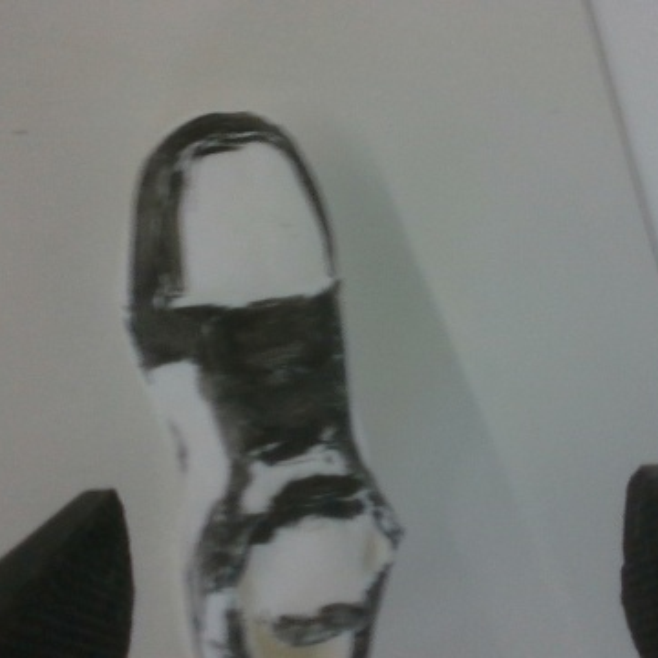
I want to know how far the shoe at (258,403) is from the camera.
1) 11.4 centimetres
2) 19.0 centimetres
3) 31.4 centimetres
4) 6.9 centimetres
2)

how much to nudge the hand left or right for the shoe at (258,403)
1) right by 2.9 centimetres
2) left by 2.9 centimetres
2)

